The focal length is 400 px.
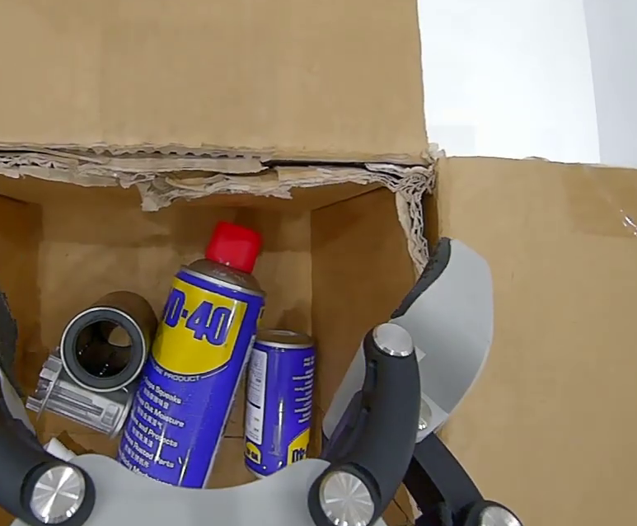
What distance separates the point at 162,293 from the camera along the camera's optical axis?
0.936 ft

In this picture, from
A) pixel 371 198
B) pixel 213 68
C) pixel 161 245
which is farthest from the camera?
pixel 161 245

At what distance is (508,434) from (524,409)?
0.47 inches

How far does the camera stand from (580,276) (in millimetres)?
190

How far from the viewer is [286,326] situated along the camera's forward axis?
309mm

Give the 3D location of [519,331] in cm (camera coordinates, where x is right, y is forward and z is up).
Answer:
(7.7, 18.3, -2.8)

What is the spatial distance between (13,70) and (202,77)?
7.5cm

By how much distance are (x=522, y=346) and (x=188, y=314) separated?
0.551 feet

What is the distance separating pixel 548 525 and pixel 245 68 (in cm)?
22.5

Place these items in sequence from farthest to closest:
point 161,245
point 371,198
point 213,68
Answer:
point 161,245, point 371,198, point 213,68

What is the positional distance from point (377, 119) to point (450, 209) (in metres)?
0.046

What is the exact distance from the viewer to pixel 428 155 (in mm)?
169

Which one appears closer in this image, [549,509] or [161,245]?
[549,509]

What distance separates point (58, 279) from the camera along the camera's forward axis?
265 millimetres

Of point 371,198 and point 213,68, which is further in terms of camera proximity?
point 371,198

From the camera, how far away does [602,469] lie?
19.6cm

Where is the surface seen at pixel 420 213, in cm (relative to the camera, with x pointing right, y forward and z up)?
(3.9, 18.1, 1.9)

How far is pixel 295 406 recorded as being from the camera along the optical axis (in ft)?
0.888

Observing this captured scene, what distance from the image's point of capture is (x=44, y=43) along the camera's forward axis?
0.131m

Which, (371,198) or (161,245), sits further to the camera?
(161,245)

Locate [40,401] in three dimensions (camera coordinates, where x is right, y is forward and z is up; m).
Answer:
(-0.179, 0.227, -0.094)

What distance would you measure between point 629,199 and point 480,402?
11.1cm

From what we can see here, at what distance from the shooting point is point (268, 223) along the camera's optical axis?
12.01 inches
